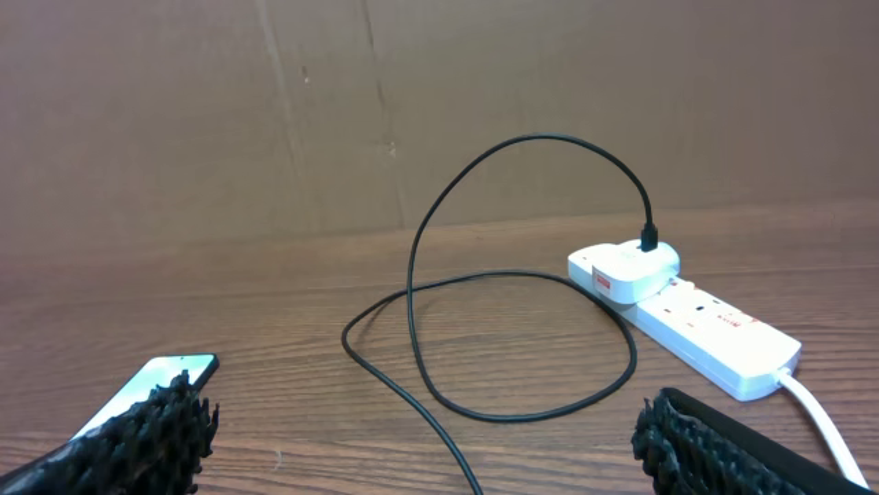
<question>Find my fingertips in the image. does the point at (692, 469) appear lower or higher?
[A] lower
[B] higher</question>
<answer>[A] lower</answer>
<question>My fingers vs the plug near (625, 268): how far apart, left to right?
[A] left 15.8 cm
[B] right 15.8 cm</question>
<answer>[B] right 15.8 cm</answer>
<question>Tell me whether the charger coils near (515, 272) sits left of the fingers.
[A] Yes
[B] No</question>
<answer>[B] No</answer>
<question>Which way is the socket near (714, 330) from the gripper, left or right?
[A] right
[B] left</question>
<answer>[A] right</answer>
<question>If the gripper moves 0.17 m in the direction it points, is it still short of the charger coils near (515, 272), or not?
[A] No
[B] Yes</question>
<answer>[B] Yes</answer>
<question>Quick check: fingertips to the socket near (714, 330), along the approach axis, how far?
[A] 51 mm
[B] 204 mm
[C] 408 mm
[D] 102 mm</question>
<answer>[B] 204 mm</answer>
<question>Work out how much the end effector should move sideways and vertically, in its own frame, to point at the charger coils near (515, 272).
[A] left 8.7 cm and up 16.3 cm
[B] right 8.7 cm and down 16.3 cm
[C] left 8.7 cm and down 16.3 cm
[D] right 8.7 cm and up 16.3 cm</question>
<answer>[B] right 8.7 cm and down 16.3 cm</answer>
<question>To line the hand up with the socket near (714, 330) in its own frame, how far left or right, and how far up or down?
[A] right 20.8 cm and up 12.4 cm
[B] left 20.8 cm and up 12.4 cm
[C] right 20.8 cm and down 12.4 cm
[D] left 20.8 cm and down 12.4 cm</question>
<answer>[C] right 20.8 cm and down 12.4 cm</answer>
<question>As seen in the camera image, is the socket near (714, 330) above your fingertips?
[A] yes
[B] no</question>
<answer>[A] yes</answer>
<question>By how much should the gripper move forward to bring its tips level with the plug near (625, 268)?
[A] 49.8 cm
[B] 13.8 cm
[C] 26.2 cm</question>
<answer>[C] 26.2 cm</answer>
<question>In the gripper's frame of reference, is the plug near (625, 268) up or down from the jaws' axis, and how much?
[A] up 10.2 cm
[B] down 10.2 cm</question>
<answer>[B] down 10.2 cm</answer>
